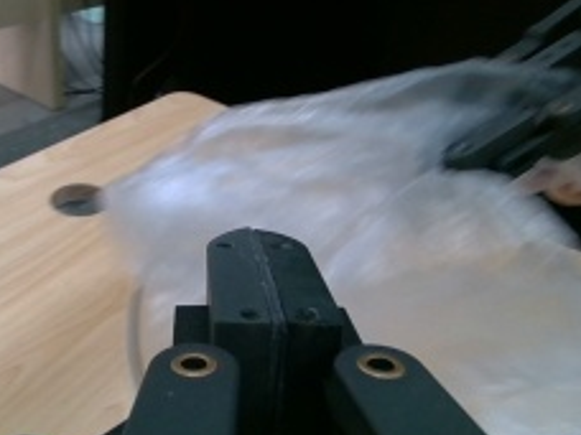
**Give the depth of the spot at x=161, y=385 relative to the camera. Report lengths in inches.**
2.6 in.

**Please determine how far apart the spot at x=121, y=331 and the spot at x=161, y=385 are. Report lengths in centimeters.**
29.8 cm.

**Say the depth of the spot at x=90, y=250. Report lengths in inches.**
15.7 in.

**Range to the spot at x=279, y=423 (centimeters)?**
8.2 cm.

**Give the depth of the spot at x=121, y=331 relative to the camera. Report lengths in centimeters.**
34.3 cm.

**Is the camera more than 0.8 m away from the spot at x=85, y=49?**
Yep.

